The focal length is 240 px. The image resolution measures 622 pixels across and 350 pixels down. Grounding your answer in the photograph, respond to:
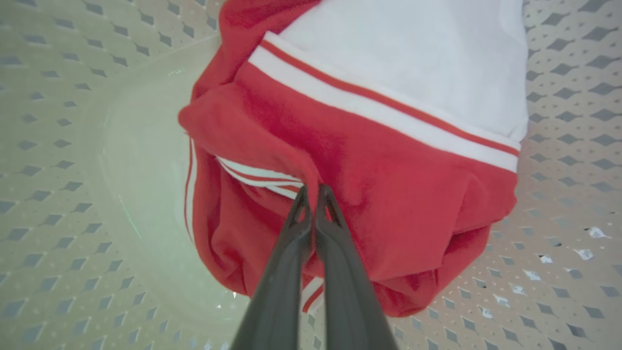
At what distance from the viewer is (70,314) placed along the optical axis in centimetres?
11.7
